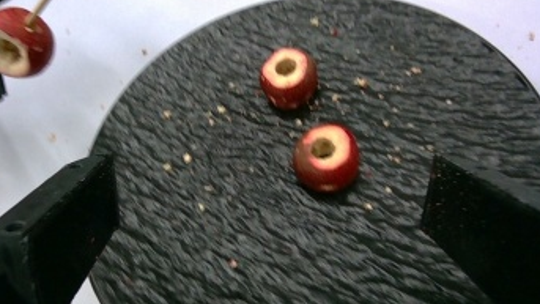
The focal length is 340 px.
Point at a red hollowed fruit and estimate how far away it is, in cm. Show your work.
Position in the image: (14, 44)
Edges: (14, 8), (14, 76)
Span in pixels = 76 - 8 = 68 px
Actual span ≈ 3.1 cm
Distance from the camera = focal length × actual span / span in pixels = 340 × 3.1 / 68 = 15.5 cm
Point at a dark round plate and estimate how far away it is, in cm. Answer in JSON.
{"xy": [240, 252], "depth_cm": 14.6}
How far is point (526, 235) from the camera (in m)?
0.063
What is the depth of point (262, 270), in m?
0.138
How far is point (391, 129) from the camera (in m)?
0.159
